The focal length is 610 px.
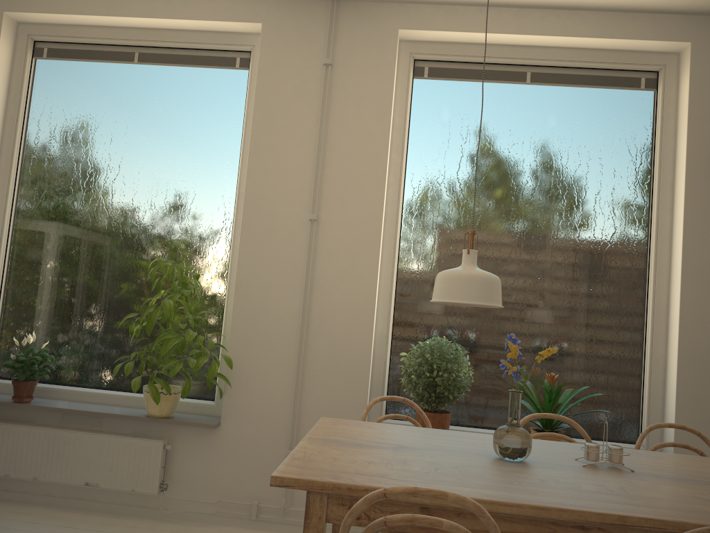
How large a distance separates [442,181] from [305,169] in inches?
30.5

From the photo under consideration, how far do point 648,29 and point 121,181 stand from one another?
3072mm

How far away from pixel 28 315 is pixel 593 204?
3310 mm

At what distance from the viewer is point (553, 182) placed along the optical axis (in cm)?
343

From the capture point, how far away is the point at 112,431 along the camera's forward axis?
3.33m

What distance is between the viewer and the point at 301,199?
336 centimetres

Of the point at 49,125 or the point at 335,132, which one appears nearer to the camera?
the point at 335,132

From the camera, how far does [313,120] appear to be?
3398 mm

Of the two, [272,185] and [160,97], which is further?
[160,97]

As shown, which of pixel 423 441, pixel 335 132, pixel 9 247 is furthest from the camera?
pixel 9 247

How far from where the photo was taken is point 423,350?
311 centimetres

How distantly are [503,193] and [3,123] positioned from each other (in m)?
2.99

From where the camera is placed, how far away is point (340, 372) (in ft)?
10.7

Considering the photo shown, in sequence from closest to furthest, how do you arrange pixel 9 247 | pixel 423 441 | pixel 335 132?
pixel 423 441 < pixel 335 132 < pixel 9 247

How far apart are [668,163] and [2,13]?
3.90 metres

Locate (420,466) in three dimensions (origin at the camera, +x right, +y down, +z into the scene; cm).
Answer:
(18, 57, 171)

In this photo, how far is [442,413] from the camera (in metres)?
3.15

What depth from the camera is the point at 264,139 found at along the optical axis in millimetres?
3411

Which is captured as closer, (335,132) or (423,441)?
(423,441)

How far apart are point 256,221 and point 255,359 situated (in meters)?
0.75

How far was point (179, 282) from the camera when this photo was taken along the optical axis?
10.7 feet

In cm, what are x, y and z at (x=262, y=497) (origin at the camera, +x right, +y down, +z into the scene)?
(-49, 124, 323)

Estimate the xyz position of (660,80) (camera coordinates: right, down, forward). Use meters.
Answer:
(1.70, -1.01, 3.42)
